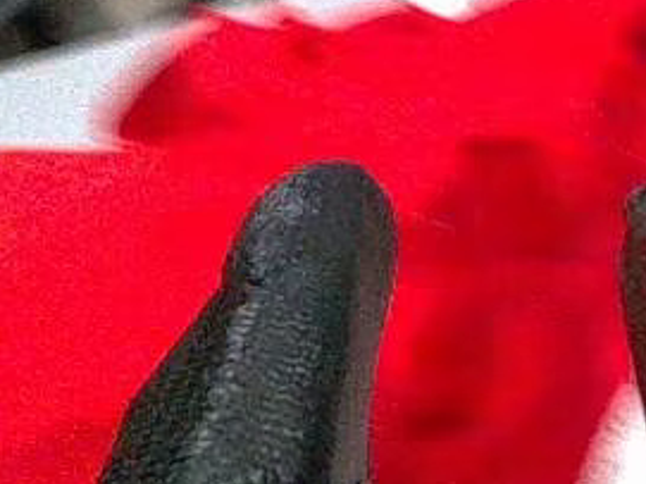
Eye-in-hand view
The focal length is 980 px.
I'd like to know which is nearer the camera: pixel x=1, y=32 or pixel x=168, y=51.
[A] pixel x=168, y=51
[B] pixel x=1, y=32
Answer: A
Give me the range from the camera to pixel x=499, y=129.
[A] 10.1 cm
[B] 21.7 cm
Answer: B
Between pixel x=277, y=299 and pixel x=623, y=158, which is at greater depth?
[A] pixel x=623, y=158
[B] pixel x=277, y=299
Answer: A
